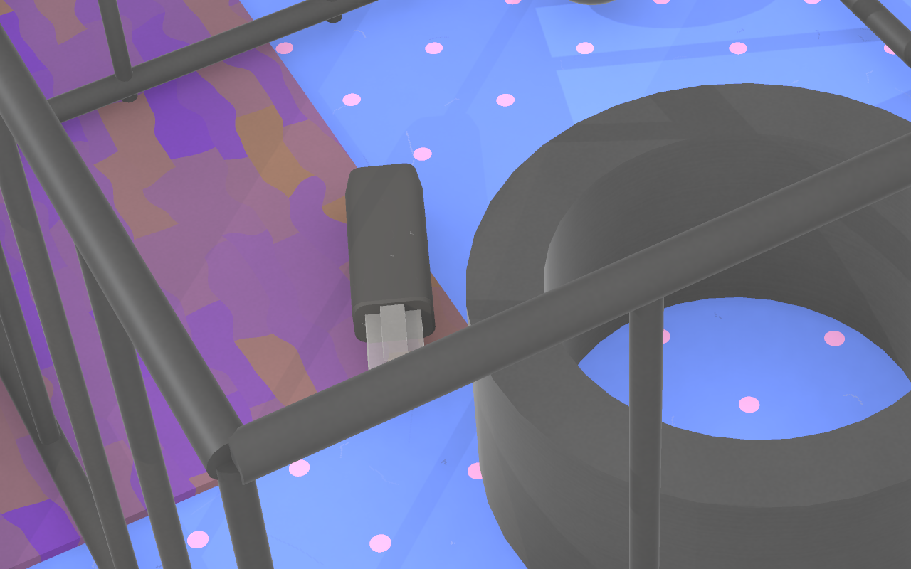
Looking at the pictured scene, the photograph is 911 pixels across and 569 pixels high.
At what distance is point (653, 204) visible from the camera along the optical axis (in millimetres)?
436

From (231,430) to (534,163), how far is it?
0.625ft

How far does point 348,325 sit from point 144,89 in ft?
0.292

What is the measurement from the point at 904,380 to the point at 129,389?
20.4cm

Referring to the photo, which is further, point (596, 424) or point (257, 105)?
point (257, 105)

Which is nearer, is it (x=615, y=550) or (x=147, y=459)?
(x=147, y=459)

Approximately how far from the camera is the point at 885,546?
381 mm

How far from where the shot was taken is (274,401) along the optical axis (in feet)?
1.477

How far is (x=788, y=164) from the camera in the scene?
431 mm

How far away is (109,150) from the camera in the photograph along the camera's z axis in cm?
50.4

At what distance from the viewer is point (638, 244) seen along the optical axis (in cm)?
44.3

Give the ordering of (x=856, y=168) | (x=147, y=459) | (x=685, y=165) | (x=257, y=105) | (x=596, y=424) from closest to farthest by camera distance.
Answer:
1. (x=856, y=168)
2. (x=147, y=459)
3. (x=596, y=424)
4. (x=685, y=165)
5. (x=257, y=105)

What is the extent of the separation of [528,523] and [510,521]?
1.0 cm

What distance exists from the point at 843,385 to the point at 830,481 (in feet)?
0.265

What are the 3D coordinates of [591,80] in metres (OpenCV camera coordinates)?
(0.032, -0.048, 0.513)

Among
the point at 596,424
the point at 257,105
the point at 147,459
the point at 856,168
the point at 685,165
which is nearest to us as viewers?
the point at 856,168

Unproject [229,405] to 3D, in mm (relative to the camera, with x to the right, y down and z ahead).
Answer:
(-25, 14, 246)

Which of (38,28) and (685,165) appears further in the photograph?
(38,28)

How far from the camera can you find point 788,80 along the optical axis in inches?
20.05

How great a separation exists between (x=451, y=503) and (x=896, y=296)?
9.8cm

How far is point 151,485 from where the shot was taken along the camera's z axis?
311mm

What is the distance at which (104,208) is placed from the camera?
0.267 metres

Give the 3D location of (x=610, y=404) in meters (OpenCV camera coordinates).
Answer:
(0.027, 0.021, 0.383)
